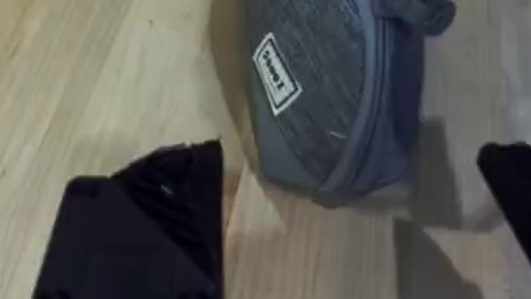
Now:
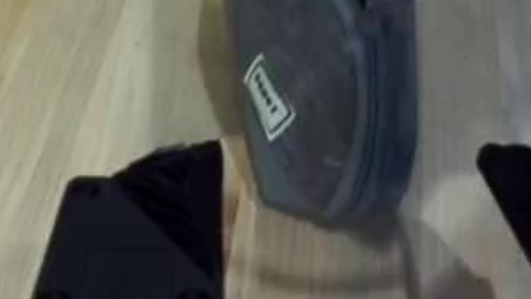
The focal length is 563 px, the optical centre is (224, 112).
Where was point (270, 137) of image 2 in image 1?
[275, 111]
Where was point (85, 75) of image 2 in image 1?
[99, 47]
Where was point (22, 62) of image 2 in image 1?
[38, 31]
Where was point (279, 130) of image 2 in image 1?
[284, 105]
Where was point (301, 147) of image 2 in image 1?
[305, 122]
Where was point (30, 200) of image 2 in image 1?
[39, 161]
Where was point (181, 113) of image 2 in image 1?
[189, 88]
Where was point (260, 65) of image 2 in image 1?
[270, 44]
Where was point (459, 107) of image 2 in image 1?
[459, 100]
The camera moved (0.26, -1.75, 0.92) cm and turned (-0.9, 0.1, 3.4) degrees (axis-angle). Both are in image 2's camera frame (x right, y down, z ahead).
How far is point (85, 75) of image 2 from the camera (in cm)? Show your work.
Same point in image 1: (99, 47)
Lens distortion: small
With the camera's turn undone = (99, 47) rotated by (0.9, -0.1, -3.4) degrees = (94, 46)
Disparity in y = 46 - 75 = -29 px
Pixels from centre = 46 - 112 = -66 px
Depth = (focal length * move down - pixels from centre * move ahead) / disparity = (563 * (-1.75) - (-66) * 0.92) / (-29) = (-985.25 - (-60.72)) / (-29) = -924.53 / (-29) = 31.9 cm
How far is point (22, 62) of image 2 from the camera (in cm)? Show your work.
Same point in image 1: (38, 31)
Lens distortion: small
With the camera's turn undone = (38, 31) rotated by (0.9, -0.1, -3.4) degrees = (32, 33)
Disparity in y = 33 - 62 = -29 px
Pixels from centre = 33 - 112 = -79 px
Depth = (focal length * move down - pixels from centre * move ahead) / disparity = (563 * (-1.75) - (-79) * 0.92) / (-29) = (-985.25 - (-72.68)) / (-29) = -912.57 / (-29) = 31.5 cm
